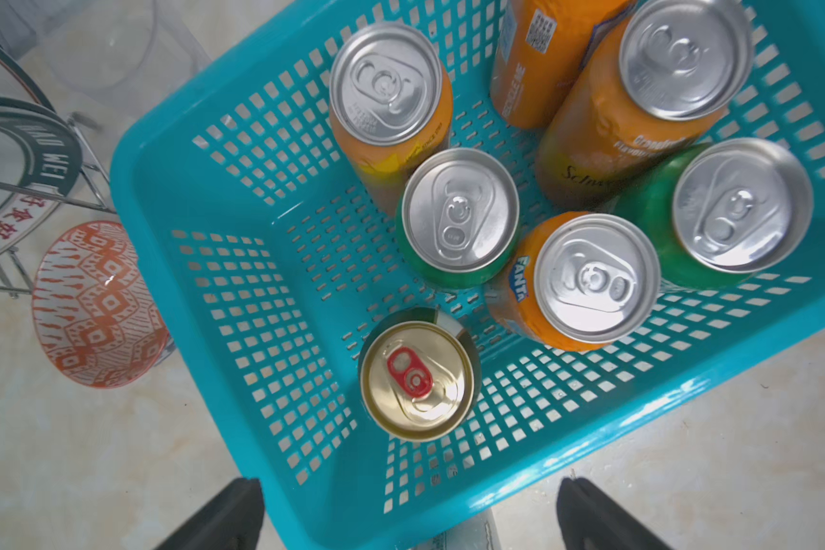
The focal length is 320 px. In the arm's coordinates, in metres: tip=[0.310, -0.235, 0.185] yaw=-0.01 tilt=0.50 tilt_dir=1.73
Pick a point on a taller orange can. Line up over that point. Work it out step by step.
Taller orange can: at (626, 115)
Spot straight below the gripper: (411, 419)
Gap right in the image ≈ 0.099 m
Gap up in the image ≈ 0.133 m
Image right, in the arm's axes = (cos(yaw), sin(yaw)) = (cos(-0.01), sin(-0.01)) = (1.000, -0.010)
Image up, in the arm's axes = (-sin(yaw), cos(yaw)) = (0.010, 1.000)
Move = gap right · image right + gap up · image up = 0.099 · (1.000, -0.010) + 0.133 · (0.010, 1.000) = (0.100, 0.132) m
Target = tip + move = (0.310, -0.235) + (0.100, 0.132) = (0.410, -0.103) m
Length of the move = √(0.100² + 0.132²) = 0.166 m
Lined up before the move (within 0.02 m)? 0.166 ≥ 0.02, so no
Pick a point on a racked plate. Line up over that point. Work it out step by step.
Racked plate: at (45, 164)
Spot straight below the gripper: (411, 419)
Gap right in the image ≈ -0.265 m
Gap up in the image ≈ 0.148 m
Image right, in the arm's axes = (cos(yaw), sin(yaw)) = (cos(-0.01), sin(-0.01)) = (1.000, -0.010)
Image up, in the arm's axes = (-sin(yaw), cos(yaw)) = (0.010, 1.000)
Move = gap right · image right + gap up · image up = -0.265 · (1.000, -0.010) + 0.148 · (0.010, 1.000) = (-0.264, 0.151) m
Target = tip + move = (0.310, -0.235) + (-0.264, 0.151) = (0.046, -0.084) m
Length of the move = √((-0.264)² + 0.151²) = 0.304 m
Lined up before the move (within 0.02 m)? 0.304 ≥ 0.02, so no
